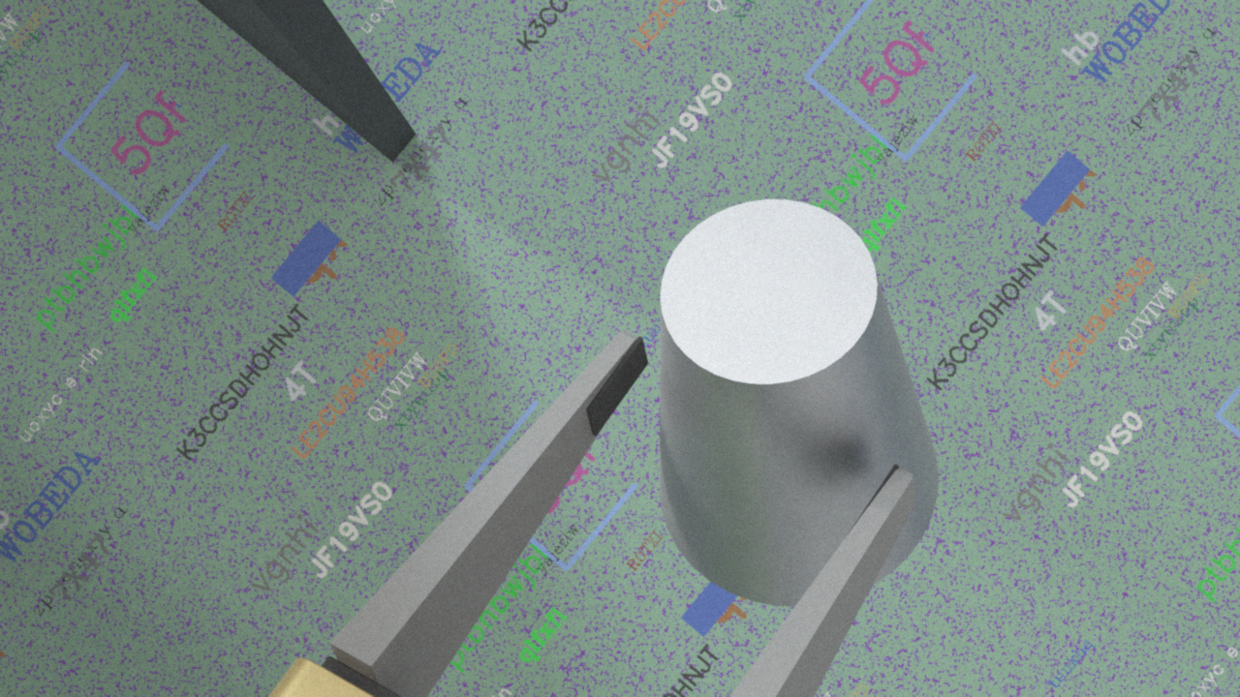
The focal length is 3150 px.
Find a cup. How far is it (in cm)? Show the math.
Position in the image: (781, 400)
Edges: (660, 442), (905, 362)
Span in pixels = √((905 − 660)² + (442 − 362)²) = 258 px
Real span ≈ 6.6 cm
Depth = focal length × real span ÷ span in pixels = 3150 × 6.6 ÷ 258 = 80.6 cm
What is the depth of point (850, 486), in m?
0.78
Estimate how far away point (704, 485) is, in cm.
79.0
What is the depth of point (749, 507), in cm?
78.7
